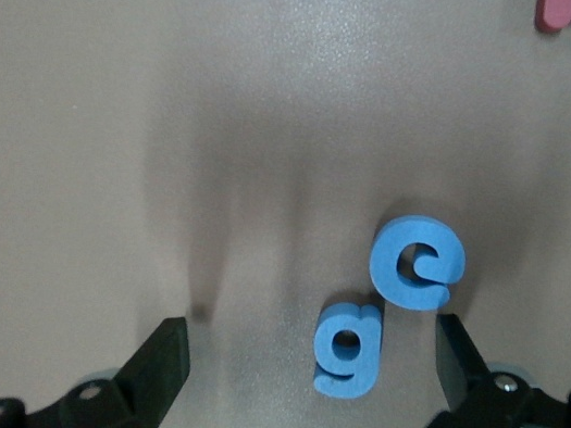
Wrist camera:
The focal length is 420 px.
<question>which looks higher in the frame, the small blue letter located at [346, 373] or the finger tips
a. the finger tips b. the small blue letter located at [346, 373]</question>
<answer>a</answer>
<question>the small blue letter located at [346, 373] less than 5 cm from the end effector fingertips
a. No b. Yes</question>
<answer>b</answer>
